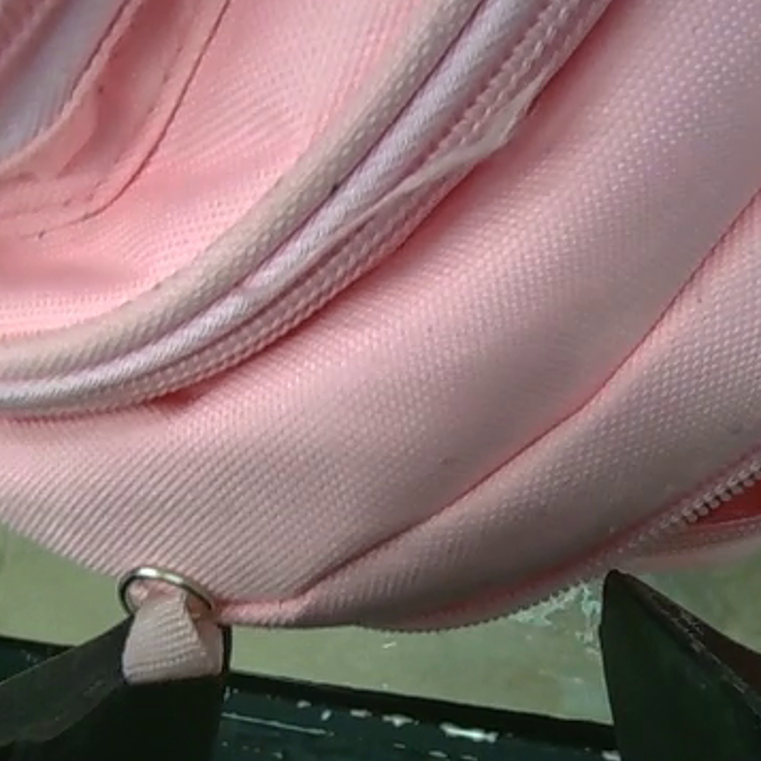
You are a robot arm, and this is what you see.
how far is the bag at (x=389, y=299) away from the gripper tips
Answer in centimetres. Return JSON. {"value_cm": 6.5}
